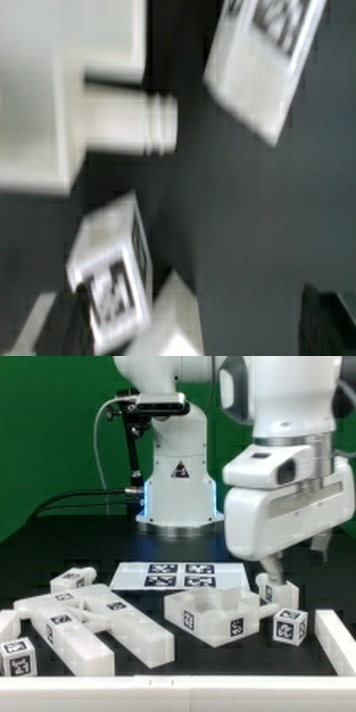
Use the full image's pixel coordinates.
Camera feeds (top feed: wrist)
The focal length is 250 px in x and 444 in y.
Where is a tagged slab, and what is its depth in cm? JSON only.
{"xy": [263, 61], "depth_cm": 10.4}
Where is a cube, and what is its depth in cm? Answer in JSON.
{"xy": [109, 271], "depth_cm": 11.7}
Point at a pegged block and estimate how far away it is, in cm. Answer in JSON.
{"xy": [136, 121], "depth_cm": 11.3}
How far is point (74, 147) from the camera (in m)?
0.110
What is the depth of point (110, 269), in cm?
11.7
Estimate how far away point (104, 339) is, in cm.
12.4
